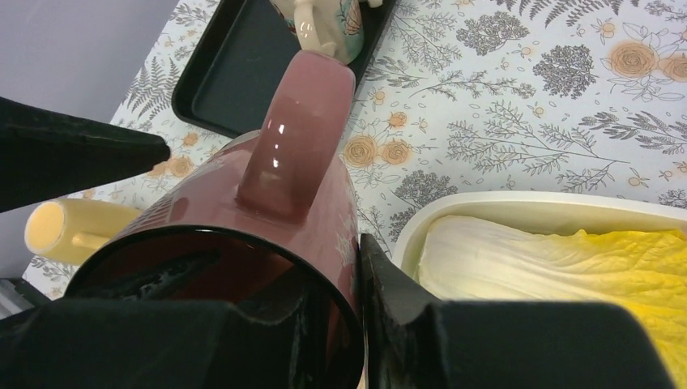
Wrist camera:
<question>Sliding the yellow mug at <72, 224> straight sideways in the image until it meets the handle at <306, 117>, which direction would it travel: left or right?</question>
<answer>Right.</answer>
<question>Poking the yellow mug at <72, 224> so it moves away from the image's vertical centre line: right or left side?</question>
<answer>Right.</answer>
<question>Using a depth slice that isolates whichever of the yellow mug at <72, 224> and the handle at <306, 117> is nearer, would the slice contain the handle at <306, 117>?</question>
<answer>Yes.</answer>
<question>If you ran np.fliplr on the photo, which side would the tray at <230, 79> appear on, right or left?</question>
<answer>Right.</answer>
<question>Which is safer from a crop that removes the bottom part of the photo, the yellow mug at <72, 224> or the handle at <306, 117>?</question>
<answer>The handle.</answer>
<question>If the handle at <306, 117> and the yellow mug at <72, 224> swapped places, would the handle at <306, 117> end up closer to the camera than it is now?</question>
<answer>No.</answer>
